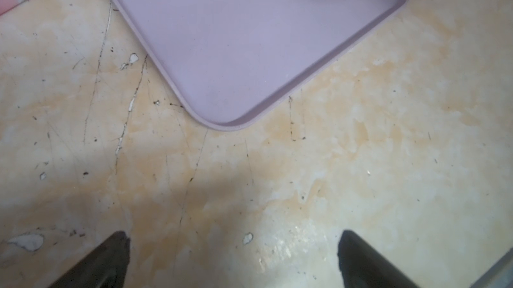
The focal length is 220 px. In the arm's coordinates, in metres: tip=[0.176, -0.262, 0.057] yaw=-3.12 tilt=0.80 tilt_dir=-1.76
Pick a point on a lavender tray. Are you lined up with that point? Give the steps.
Lavender tray: at (254, 31)
Where the gripper would land, going straight down: (214, 229)
Gap right in the image ~ 0.028 m
Gap up in the image ~ 0.142 m
Image right, in the arm's axes = (cos(yaw), sin(yaw)) = (cos(-3.12), sin(-3.12)) = (-1.000, -0.022)
Image up, in the arm's axes = (-sin(yaw), cos(yaw)) = (0.022, -1.000)
Move = gap right * image right + gap up * image up = 0.028 * (-1.000, -0.022) + 0.142 * (0.022, -1.000) = (-0.025, -0.143) m
Target = tip + move = (0.176, -0.262) + (-0.025, -0.143) = (0.151, -0.405) m
Distance to move = sqrt((-0.025)**2 + (-0.143)**2) = 0.145 m
Lined up (within 0.02 m)? 0.145 >= 0.02, so no
